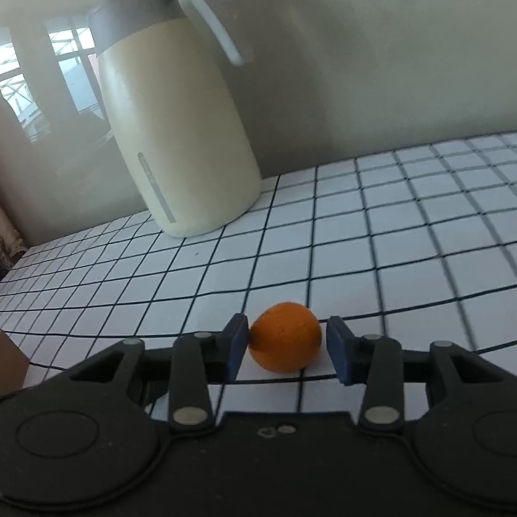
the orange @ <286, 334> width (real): 3 centimeters
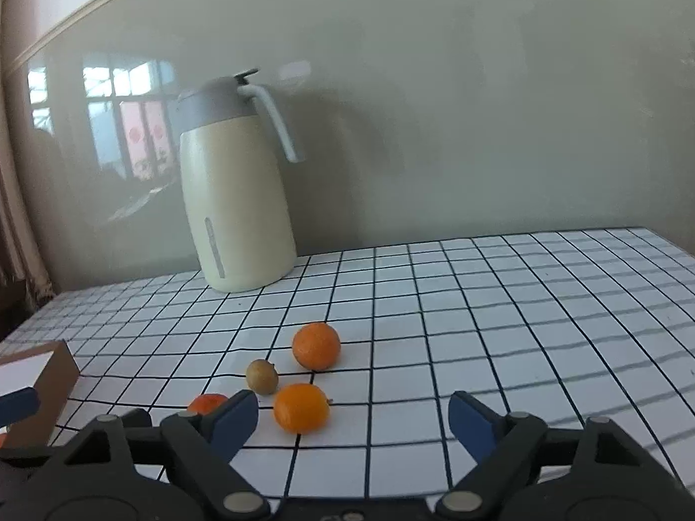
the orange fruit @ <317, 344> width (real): 4 centimeters
